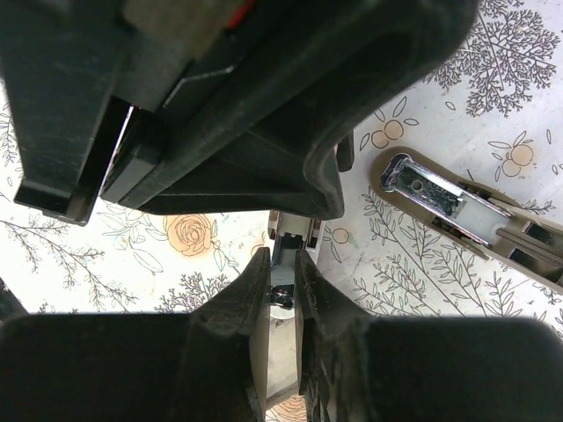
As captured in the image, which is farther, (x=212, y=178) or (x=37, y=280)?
(x=37, y=280)

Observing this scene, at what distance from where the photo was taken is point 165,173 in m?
0.067

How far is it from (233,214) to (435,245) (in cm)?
10.4

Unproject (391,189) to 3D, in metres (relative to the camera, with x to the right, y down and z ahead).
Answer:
(0.049, -0.012, 0.160)

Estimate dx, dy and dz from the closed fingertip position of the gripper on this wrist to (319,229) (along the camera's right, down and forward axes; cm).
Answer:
(1.7, -1.1, 1.6)

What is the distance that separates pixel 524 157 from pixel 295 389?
0.542ft

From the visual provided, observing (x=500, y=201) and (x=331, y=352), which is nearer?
(x=331, y=352)

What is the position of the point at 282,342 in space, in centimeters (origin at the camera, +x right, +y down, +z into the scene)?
(-0.1, 6.9, 18.5)

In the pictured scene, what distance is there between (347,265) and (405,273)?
1.14 inches

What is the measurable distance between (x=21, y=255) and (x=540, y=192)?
0.284 metres

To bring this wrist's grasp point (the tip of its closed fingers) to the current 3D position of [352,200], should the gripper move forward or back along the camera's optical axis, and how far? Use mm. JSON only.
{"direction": "forward", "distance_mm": 25}

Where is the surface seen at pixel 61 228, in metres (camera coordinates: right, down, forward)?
(-0.130, 0.008, 0.198)

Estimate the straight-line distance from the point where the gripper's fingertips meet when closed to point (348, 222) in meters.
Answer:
0.045

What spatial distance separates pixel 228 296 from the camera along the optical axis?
9.1 cm

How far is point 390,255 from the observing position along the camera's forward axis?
0.174m

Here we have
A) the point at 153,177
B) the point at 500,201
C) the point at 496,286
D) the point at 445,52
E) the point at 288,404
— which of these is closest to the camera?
the point at 445,52

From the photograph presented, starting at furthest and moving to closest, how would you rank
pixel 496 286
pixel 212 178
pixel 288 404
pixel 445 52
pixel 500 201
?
pixel 288 404 > pixel 496 286 > pixel 500 201 > pixel 212 178 > pixel 445 52

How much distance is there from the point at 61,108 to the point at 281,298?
5.08 inches

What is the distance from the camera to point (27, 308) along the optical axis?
0.678 feet

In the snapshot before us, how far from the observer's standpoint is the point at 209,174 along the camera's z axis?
0.093m

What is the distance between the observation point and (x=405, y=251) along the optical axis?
173mm

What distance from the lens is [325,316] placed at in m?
0.077

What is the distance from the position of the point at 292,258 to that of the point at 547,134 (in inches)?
5.22

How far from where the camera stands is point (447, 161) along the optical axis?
16.6 cm

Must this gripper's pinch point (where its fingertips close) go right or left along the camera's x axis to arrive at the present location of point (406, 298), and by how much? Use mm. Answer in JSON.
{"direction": "right", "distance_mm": 63}

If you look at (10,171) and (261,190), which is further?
(10,171)

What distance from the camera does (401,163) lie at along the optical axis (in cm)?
15.9
